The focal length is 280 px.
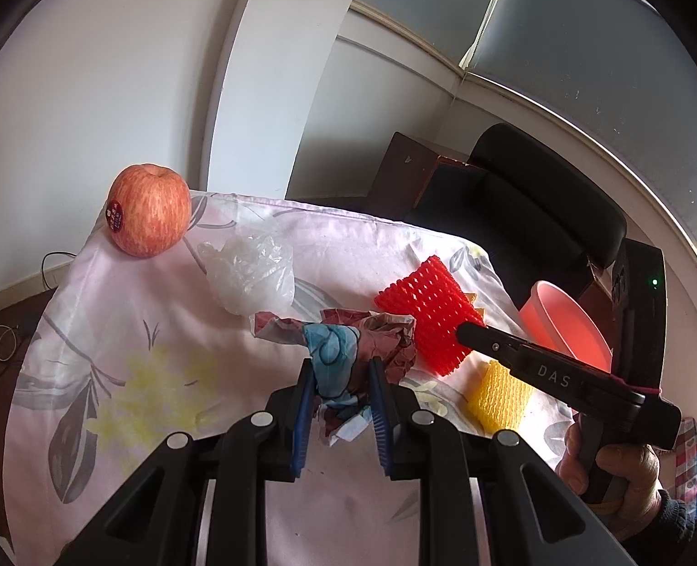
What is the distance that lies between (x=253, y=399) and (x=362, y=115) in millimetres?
1256

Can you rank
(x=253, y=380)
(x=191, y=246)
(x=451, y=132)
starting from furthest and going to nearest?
(x=451, y=132), (x=191, y=246), (x=253, y=380)

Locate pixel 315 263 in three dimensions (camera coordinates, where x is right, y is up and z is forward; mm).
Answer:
(-32, 19, 270)

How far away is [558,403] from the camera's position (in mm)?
230

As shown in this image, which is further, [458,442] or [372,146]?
[372,146]

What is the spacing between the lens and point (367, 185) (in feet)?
4.790

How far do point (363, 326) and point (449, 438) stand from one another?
78 millimetres

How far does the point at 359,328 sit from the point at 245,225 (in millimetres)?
201

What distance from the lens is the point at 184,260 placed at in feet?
0.703

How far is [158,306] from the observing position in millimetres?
173

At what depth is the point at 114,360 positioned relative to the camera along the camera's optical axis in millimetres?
130

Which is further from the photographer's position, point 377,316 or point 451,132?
point 451,132

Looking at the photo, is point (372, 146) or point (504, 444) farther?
point (372, 146)

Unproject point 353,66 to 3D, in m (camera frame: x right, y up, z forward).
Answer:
(0.025, 0.857, 0.866)

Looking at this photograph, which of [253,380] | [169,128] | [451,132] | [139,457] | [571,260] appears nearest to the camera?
[139,457]

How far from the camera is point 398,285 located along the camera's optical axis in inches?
9.46

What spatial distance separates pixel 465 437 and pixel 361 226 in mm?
286

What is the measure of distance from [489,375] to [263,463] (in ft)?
0.725

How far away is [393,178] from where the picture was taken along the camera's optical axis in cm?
85.9

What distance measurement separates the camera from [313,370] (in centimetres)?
11.0

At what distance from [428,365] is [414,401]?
0.481 feet

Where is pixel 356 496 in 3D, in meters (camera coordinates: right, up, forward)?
(0.005, -0.124, 0.128)

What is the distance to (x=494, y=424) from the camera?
0.609 ft
